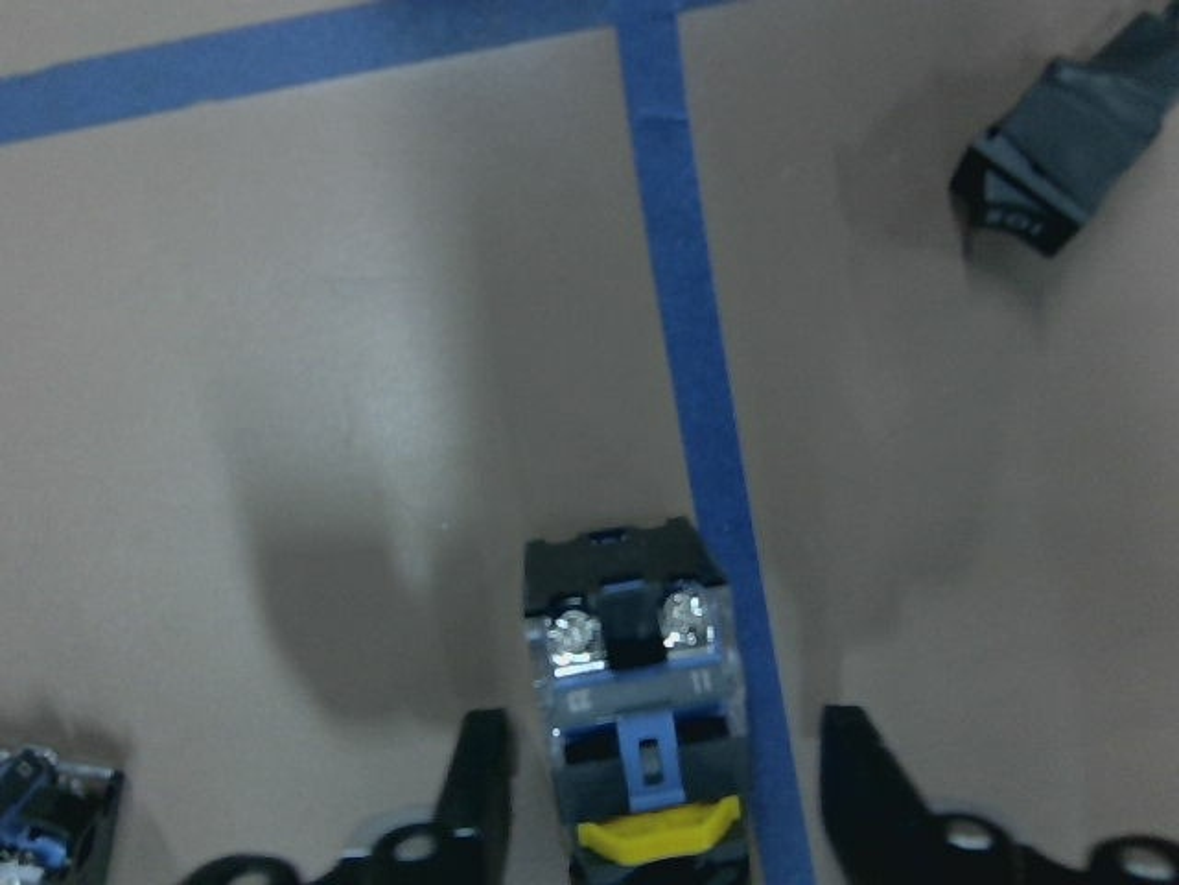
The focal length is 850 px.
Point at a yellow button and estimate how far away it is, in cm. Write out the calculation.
Position in the image: (682, 830)
Opposite edges: (589, 848), (736, 821)
Span in pixels = √((736 - 589)² + (848 - 821)²) = 149 px
Physical span ≈ 2.2 cm
Depth = focal length · physical span / span in pixels = 850 · 2.2 / 149 = 12.6 cm
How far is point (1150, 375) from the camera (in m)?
0.155
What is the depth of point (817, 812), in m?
0.166
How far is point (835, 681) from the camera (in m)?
0.161
